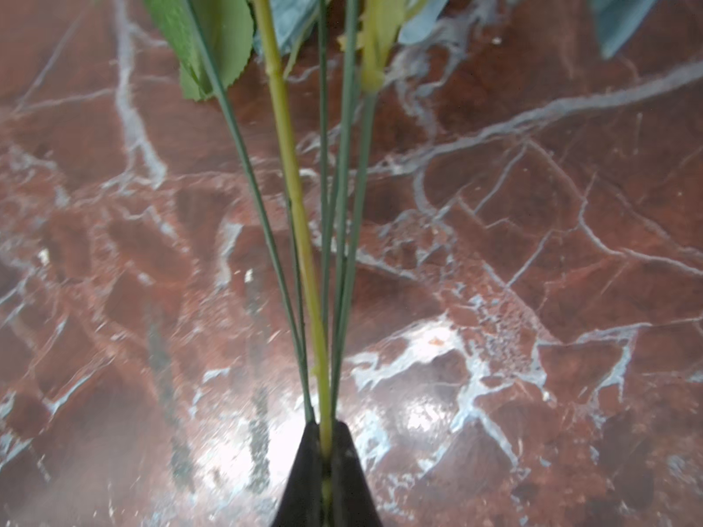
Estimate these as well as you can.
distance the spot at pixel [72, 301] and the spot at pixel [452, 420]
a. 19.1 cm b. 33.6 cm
a
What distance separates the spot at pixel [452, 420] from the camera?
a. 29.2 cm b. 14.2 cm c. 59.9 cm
b
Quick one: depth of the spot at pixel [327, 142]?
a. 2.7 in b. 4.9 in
b
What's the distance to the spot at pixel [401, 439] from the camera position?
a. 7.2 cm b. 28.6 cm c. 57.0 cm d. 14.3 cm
d
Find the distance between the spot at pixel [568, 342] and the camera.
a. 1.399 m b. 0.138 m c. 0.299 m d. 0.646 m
b
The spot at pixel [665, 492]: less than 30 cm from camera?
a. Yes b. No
a
